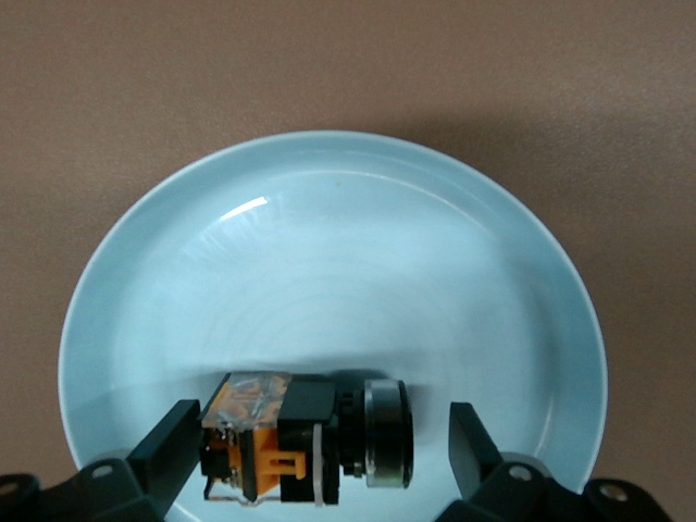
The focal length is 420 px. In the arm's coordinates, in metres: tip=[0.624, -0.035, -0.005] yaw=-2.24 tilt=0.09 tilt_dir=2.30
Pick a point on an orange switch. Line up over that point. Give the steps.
Orange switch: pixel (310, 439)
Where the gripper would land: (324, 424)
Offset right in the picture ≈ -0.002 m
Offset up in the picture ≈ 0.015 m, ignoring height (the point only appears below the landing spot because of the viewpoint)
Picture right, in the arm's axes = (cos(yaw), sin(yaw)) = (cos(-2.24), sin(-2.24)) = (-0.620, -0.784)
Picture up, in the arm's axes = (-sin(yaw), cos(yaw)) = (0.784, -0.620)
Move = offset right * picture right + offset up * picture up = -0.002 * (-0.620, -0.784) + 0.015 * (0.784, -0.620) = (0.013, -0.008) m
New position = tip + move = (0.624, -0.035) + (0.013, -0.008) = (0.637, -0.043) m
Distance to move = sqrt(0.013^2 + (-0.008)^2) = 0.015 m
Already lined up (within 0.02 m)? 0.015 < 0.02, so yes
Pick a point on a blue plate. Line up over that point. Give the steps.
Blue plate: pixel (327, 240)
Where the gripper would land: (324, 424)
Offset right in the picture ≈ 0.004 m
Offset up in the picture ≈ 0.073 m
Picture right, in the arm's axes = (cos(yaw), sin(yaw)) = (cos(-2.24), sin(-2.24)) = (-0.620, -0.784)
Picture up, in the arm's axes = (-sin(yaw), cos(yaw)) = (0.784, -0.620)
Move = offset right * picture right + offset up * picture up = 0.004 * (-0.620, -0.784) + 0.073 * (0.784, -0.620) = (0.055, -0.048) m
New position = tip + move = (0.624, -0.035) + (0.055, -0.048) = (0.679, -0.083) m
Distance to move = sqrt(0.055^2 + (-0.048)^2) = 0.073 m
Already lined up (within 0.02 m)? 0.073 >= 0.02, so no
